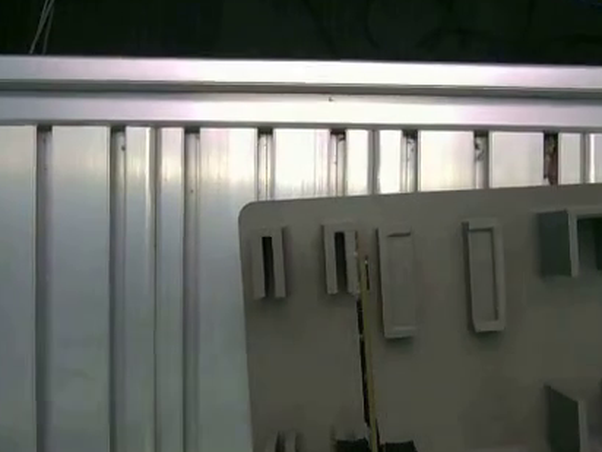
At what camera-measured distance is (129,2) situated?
1.164 metres

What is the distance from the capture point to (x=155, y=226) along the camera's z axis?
0.322 metres

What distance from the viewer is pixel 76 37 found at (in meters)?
1.165

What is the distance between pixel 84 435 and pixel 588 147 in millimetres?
321

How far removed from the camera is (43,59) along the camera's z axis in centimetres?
32.2

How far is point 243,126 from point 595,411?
249 mm

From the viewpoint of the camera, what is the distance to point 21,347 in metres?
0.320

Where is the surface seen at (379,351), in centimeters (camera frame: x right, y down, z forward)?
(4.2, 6.7, 30.6)

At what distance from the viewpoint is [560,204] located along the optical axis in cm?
30.6

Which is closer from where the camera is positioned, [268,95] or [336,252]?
[336,252]

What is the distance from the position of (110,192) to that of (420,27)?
38.11 inches

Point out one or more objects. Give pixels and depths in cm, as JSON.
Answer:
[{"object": "ribbed aluminium table", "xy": [47, 326], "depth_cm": 32.0}, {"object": "grey tray", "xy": [459, 385], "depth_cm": 30.4}]

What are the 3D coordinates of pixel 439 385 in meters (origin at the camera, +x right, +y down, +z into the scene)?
(0.075, 0.086, 0.305)

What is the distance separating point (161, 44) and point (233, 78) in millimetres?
911

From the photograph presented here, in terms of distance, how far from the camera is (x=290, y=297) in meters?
0.309

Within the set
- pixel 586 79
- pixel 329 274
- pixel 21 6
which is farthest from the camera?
pixel 21 6

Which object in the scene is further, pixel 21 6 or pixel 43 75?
pixel 21 6

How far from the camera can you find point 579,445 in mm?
266
